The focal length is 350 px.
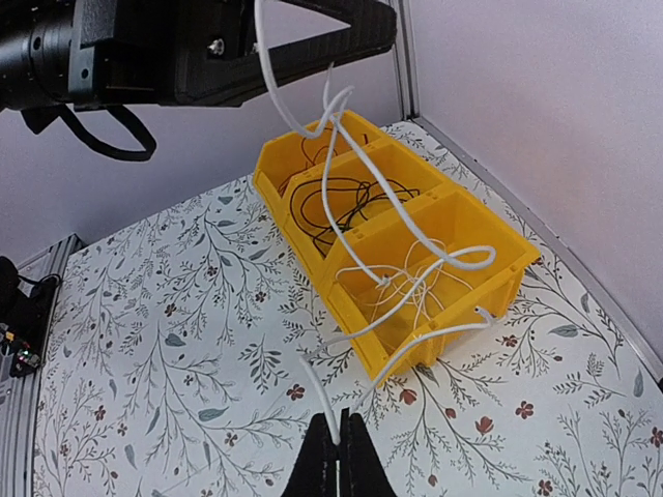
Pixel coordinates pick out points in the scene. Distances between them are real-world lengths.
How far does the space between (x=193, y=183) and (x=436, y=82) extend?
0.477 meters

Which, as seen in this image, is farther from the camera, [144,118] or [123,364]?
[144,118]

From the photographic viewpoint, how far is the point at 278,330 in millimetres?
368

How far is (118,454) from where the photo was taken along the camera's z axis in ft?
0.949

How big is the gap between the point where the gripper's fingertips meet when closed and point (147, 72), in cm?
12.9

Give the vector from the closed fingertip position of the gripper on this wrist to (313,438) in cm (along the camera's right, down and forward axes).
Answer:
(-0.6, -0.6, -1.8)

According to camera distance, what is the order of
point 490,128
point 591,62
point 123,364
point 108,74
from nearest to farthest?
point 108,74
point 591,62
point 123,364
point 490,128

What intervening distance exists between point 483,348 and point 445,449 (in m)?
0.103

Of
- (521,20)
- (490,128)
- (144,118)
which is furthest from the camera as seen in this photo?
(144,118)

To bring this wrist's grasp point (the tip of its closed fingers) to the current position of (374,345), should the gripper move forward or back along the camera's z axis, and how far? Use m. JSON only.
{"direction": "forward", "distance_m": 0.194}

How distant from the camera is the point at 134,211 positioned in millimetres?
625

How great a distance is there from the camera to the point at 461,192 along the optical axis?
34.1 cm

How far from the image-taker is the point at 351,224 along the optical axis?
450 mm

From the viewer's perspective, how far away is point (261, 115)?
587 millimetres

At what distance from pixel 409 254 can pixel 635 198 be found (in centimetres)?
24.5

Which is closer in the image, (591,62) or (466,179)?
(591,62)

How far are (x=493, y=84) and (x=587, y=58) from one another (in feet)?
0.546

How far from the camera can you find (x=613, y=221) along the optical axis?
0.946 ft

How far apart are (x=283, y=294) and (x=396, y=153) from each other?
0.714 feet

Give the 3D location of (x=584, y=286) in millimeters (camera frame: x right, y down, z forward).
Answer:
(282, 45, 326)

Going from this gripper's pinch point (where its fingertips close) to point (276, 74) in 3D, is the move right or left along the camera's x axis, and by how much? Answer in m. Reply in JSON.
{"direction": "left", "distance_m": 0.021}

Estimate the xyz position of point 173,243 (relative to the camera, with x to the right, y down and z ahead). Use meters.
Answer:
(-0.244, -0.004, 0.504)

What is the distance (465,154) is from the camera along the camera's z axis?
21.19 inches

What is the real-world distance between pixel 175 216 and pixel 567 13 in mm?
609

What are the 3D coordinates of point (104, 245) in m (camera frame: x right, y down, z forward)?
(-0.413, -0.001, 0.547)

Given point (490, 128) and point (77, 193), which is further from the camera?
point (77, 193)

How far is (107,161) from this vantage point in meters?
0.539
